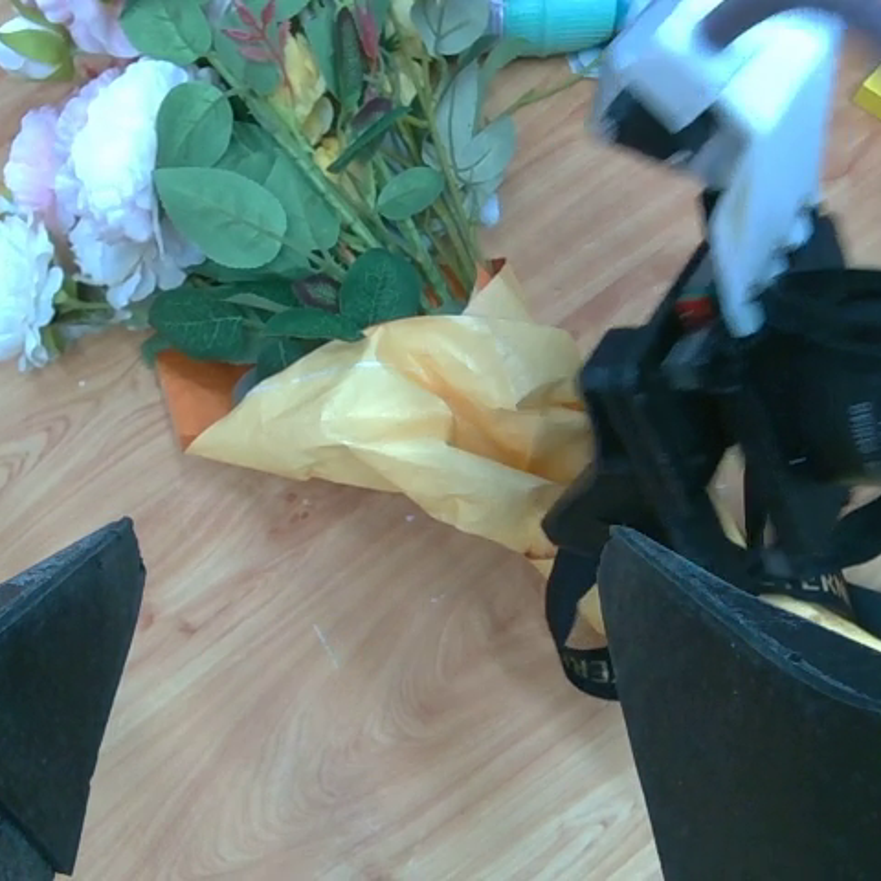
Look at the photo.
finger-to-paper @ <430, 412> gap (centimeters) = 16
